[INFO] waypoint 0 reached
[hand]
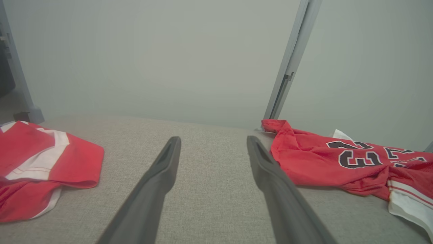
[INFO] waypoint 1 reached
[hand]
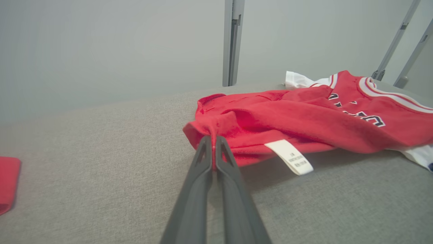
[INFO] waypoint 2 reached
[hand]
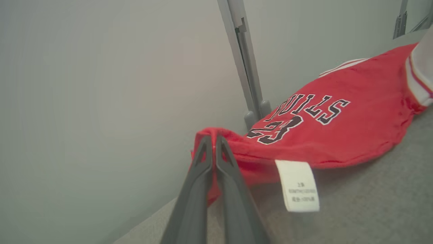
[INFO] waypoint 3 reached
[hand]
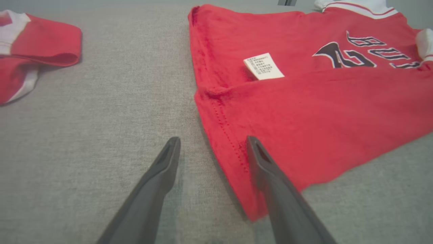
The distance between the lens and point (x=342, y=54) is 7.2 inches.
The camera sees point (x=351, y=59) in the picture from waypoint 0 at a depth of 24.6 inches.
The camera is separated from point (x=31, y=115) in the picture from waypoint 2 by 10.5 inches.
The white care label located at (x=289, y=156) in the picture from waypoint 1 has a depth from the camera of 4.5 inches.
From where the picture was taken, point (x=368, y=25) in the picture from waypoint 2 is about 27.4 inches away.
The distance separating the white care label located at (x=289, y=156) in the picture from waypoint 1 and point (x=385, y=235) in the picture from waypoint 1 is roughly 5.3 inches.
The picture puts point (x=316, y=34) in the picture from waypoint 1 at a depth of 27.4 inches.
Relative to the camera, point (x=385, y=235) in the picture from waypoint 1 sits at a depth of 5.6 inches.
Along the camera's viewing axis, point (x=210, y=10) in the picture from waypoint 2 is 14.5 inches out.
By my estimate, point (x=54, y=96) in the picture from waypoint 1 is 19.4 inches from the camera.
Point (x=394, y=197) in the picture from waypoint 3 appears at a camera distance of 4.5 inches.
